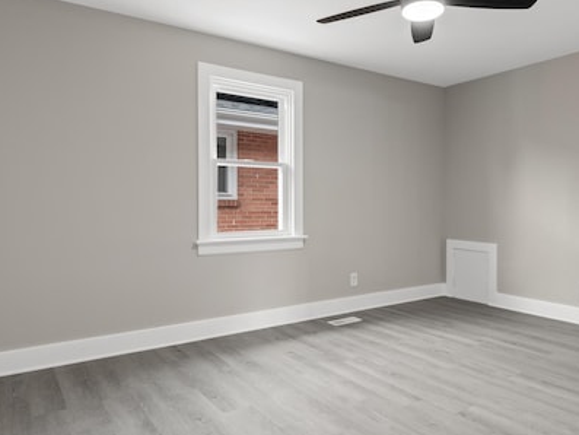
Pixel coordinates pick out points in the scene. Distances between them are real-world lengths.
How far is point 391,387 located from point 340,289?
1971 millimetres

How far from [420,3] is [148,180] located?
7.82 ft

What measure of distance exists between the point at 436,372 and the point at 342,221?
205cm

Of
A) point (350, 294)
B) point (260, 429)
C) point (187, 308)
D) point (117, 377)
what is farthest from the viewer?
point (350, 294)

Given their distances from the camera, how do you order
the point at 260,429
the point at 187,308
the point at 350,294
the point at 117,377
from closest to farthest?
the point at 260,429
the point at 117,377
the point at 187,308
the point at 350,294

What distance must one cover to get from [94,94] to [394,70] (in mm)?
2965

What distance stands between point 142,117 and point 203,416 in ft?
7.44

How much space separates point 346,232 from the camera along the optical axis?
479 cm

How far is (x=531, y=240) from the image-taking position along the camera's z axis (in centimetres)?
452

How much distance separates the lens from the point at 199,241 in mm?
3930

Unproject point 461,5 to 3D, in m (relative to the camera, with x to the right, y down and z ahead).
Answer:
(0.99, -1.21, 2.51)

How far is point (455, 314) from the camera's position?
179 inches

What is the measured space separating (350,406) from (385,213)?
9.21 feet

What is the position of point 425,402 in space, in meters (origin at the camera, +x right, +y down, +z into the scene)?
(0.78, 1.05, 2.58)

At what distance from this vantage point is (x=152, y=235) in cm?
377

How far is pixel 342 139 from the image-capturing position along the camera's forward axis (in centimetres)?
473

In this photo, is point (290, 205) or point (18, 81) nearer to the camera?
point (18, 81)

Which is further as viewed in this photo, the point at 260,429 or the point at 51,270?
the point at 51,270

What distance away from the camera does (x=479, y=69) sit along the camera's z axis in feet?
15.4

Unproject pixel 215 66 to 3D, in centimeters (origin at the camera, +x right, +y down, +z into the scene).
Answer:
(-62, -129, 400)

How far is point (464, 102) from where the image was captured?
17.2ft

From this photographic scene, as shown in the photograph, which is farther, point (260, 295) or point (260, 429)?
point (260, 295)

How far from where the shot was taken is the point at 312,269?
457cm
